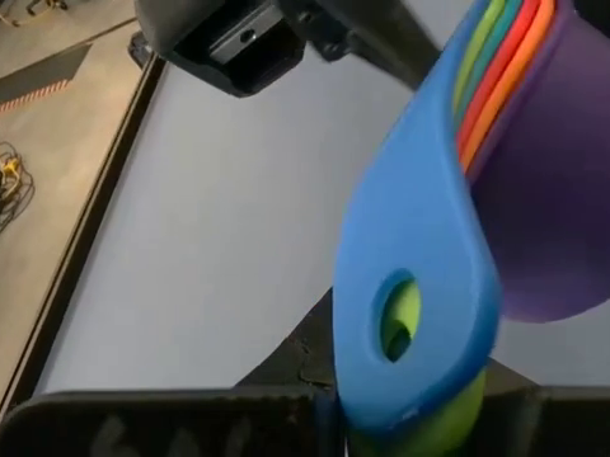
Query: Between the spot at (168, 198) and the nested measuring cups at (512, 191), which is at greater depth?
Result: the spot at (168, 198)
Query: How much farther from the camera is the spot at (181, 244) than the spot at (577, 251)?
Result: 357 mm
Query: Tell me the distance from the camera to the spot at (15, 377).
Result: 434 mm
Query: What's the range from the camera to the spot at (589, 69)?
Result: 79 mm
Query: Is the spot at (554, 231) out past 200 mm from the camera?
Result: no
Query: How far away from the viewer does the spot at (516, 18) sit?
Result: 74 mm
